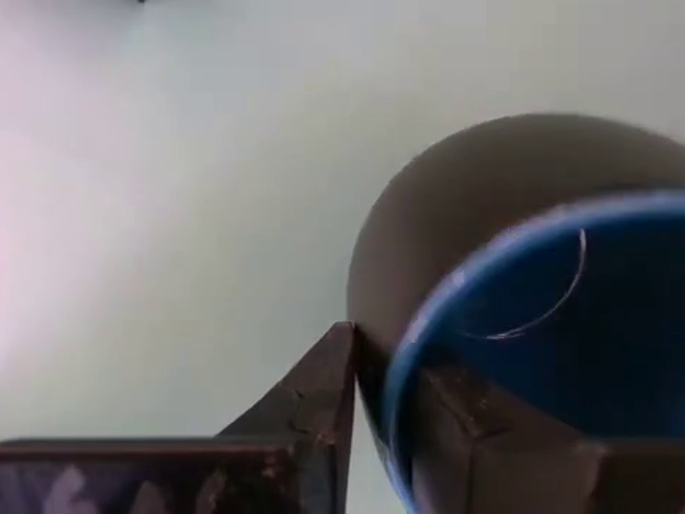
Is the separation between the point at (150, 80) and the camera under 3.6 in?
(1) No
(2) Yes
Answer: 1
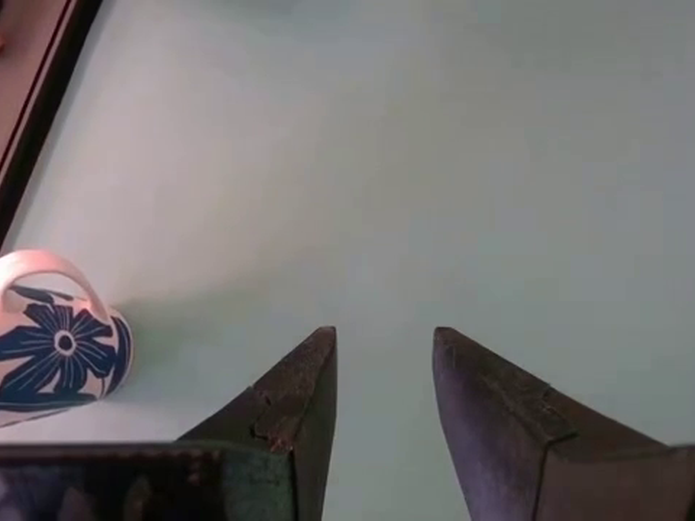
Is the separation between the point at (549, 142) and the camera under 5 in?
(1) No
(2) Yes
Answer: 1
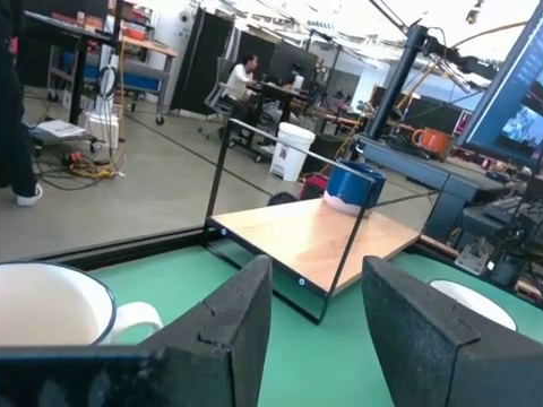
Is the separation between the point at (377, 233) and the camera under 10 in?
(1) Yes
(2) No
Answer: 2
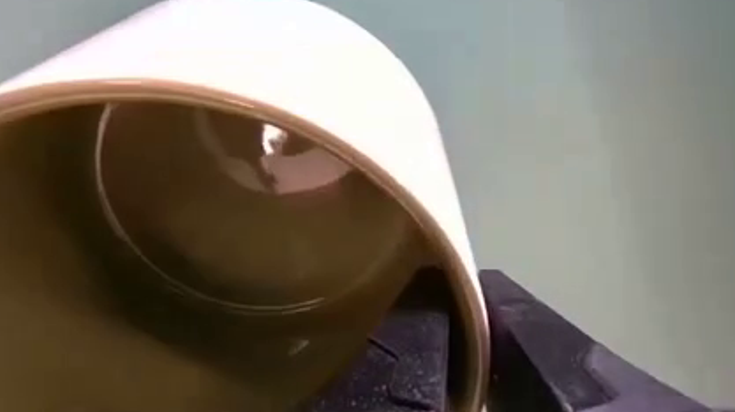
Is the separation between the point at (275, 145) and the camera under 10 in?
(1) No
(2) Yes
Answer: 2
